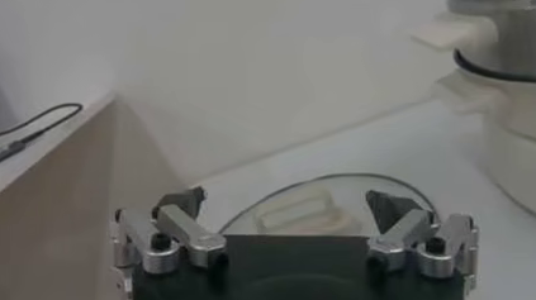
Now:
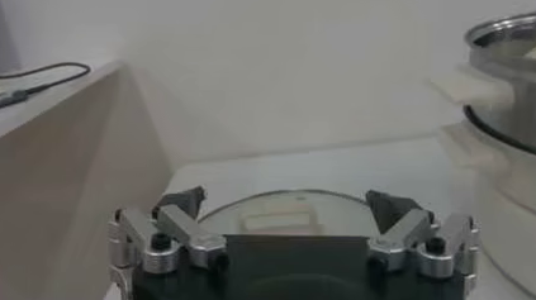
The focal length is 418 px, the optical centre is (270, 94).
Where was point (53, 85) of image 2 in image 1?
[48, 129]
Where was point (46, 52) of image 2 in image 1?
[39, 101]
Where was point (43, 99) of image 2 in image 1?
[40, 144]
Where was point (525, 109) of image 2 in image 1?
[511, 39]
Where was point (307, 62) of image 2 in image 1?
[295, 52]
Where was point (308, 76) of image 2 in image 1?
[300, 66]
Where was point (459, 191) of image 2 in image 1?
[473, 144]
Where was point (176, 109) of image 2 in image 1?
[178, 128]
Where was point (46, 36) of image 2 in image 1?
[36, 85]
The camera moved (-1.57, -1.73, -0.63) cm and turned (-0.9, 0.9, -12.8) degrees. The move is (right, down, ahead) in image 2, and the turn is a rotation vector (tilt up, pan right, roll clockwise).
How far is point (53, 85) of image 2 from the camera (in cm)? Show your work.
Same point in image 1: (48, 129)
Lens distortion: small
With the camera's turn undone = (48, 129) rotated by (0.9, -0.9, 12.8) degrees = (38, 72)
Parallax in x = 38 - 53 = -15 px
Pixels from centre = 38 - 270 = -232 px
Depth = (focal length * move right - pixels from centre * move ahead) / parallax = (418 * (-1.57) - (-232) * (-0.63)) / (-15) = (-656.26 - 146.16) / (-15) = -802.42 / (-15) = 53.5 cm
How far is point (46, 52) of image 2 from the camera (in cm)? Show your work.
Same point in image 1: (39, 101)
Lens distortion: small
With the camera's turn undone = (39, 101) rotated by (0.9, -0.9, 12.8) degrees = (35, 42)
Parallax in x = 35 - 46 = -11 px
Pixels from centre = 35 - 270 = -235 px
Depth = (focal length * move right - pixels from centre * move ahead) / parallax = (418 * (-1.57) - (-235) * (-0.63)) / (-11) = (-656.26 - 148.05) / (-11) = -804.31 / (-11) = 73.1 cm
